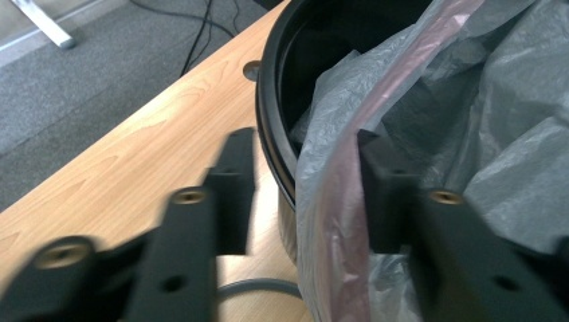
Between point (220, 19) and point (211, 223), the one more in the foreground is point (211, 223).
Straight-line distance, point (99, 16) to point (376, 228): 1780 mm.
The z-distance from the camera to point (79, 256) is 59 mm.
Seen from the camera, of point (28, 244) and point (99, 16) the further one is point (99, 16).
The depth at point (87, 244) is 62 mm.
Point (376, 228) lies at roughly 80 mm from the camera.
The distance of point (211, 223) from point (79, 256) is about 27 mm.
